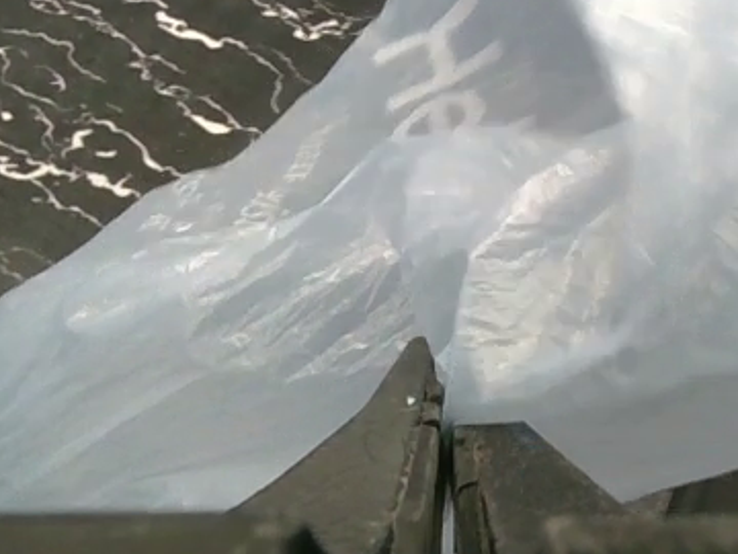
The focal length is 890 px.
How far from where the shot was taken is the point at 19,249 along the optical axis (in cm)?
51.2

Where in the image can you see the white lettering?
[439,72]

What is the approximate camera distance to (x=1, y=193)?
0.53 m

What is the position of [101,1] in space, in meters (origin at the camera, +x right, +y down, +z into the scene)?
(-0.179, -0.187, 0.614)

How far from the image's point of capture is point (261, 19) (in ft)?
2.01

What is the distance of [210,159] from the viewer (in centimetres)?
54.8

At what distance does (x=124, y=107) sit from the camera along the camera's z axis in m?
0.57

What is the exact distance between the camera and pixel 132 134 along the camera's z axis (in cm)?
55.7

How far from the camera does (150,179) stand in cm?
53.9

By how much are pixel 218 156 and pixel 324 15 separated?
5.56 inches

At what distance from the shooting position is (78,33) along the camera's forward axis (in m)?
0.60

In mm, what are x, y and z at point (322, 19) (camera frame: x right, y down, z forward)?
(-30, -178, 616)
